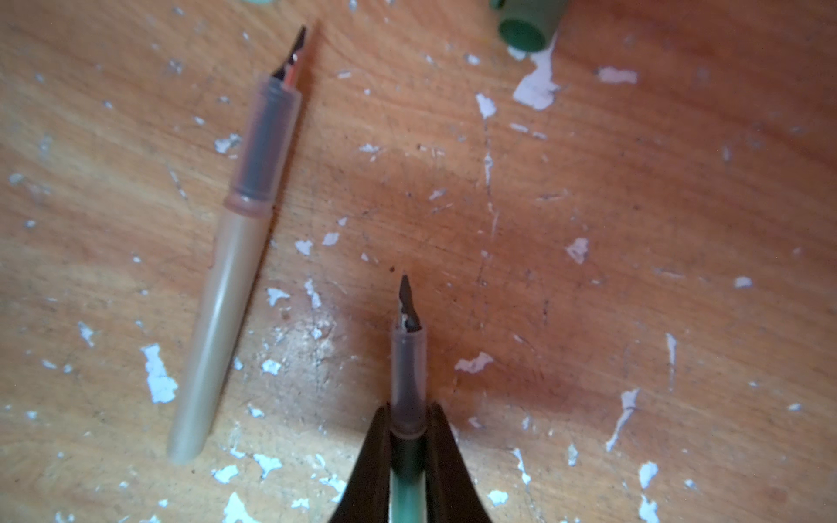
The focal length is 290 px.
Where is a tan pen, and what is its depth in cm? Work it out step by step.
Position in the image: (254, 186)
Endpoints: (183, 463), (285, 60)
Size in pixels = √((285 − 183)² + (463 − 60)²) = 416 px
Actual size ≈ 11.6 cm
Distance = focal length × actual size / size in pixels = 290 × 11.6 / 416 = 8.1 cm
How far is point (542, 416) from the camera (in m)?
0.097
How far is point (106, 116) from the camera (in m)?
0.080
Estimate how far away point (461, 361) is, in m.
0.093
